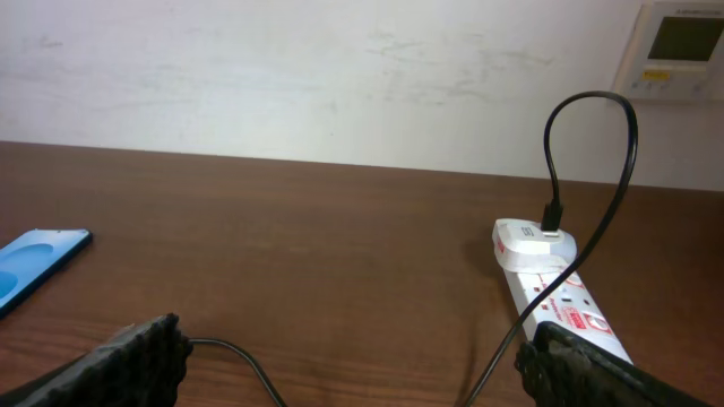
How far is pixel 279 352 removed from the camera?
0.293 meters

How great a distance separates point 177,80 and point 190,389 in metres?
0.499

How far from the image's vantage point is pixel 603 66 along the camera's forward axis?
1.722 feet

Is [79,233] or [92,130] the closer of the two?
[79,233]

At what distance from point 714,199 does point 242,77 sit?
0.767 m

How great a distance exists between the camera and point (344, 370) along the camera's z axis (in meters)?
0.282

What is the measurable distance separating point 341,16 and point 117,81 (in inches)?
15.25

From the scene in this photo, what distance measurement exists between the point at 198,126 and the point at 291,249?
342 millimetres

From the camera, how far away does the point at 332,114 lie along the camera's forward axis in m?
0.596

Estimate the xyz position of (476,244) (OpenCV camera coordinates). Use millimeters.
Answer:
(141, 50, 438)

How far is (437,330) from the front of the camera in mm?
319

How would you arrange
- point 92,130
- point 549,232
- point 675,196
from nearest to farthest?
point 549,232
point 675,196
point 92,130

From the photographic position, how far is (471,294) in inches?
14.24

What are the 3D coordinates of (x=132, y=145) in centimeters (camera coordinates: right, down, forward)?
(-40.4, -10.3, 65.3)

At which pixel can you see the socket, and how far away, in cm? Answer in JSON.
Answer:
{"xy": [566, 311], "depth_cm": 30.8}

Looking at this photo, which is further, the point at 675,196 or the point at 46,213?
the point at 675,196

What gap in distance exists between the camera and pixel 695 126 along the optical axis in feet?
1.811

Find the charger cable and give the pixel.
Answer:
[259,370]

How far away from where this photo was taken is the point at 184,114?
617mm

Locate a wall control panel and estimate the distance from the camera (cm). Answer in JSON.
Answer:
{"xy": [683, 45], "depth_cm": 49.1}
